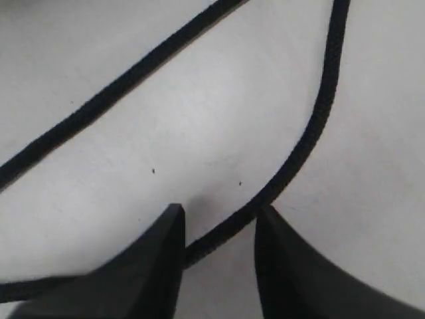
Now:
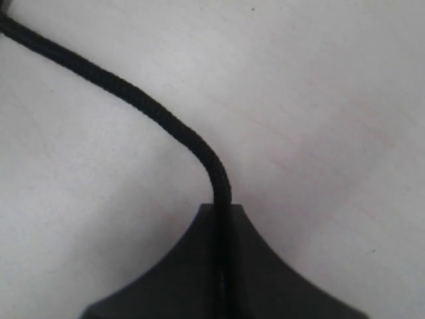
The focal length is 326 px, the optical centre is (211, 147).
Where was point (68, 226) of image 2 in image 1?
[316, 168]
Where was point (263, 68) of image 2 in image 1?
out of view
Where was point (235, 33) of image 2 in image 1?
out of view
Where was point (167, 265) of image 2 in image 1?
on the gripper
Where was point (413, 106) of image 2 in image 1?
out of view
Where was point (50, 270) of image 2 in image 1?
[293, 204]
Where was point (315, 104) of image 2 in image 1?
out of view
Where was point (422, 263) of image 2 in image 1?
out of view
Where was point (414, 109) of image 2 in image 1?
out of view
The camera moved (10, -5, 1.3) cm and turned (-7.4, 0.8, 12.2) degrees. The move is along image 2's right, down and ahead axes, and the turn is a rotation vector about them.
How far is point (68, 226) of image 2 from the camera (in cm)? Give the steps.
Same point in image 1: (316, 168)
Lens distortion: small
With the camera's turn undone = (316, 168) rotated by (7.4, -0.8, -12.2) degrees = (309, 104)
Parallax in x = 309 - 68 = 241 px
Pixels from centre = 309 - 211 = 98 px
Depth = (focal length * move right - pixels from centre * move ahead) / parallax = (326 * 10 - 98 * 1.3) / 241 = (3260 - 127.4) / 241 = 3132.6 / 241 = 13.0 cm
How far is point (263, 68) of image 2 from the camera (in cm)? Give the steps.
Same point in image 1: out of view, so can't triangulate
Depth by eye ~ 13.5 cm
